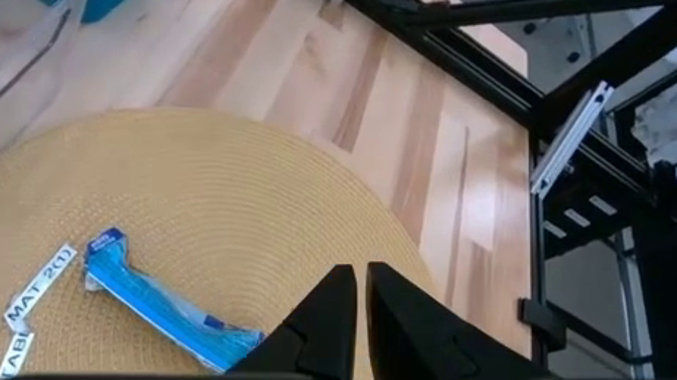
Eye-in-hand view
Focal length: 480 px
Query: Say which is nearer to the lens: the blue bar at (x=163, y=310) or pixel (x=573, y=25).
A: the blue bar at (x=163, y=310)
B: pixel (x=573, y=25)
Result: A
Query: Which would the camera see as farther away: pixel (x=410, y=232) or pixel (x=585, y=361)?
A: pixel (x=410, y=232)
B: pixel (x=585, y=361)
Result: B
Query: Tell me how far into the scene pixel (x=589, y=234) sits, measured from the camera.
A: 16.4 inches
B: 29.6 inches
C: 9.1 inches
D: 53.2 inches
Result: B
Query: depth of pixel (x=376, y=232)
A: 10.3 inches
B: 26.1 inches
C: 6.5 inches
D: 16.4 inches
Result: D
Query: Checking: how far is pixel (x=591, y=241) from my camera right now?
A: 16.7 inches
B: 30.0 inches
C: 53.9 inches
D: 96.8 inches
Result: B
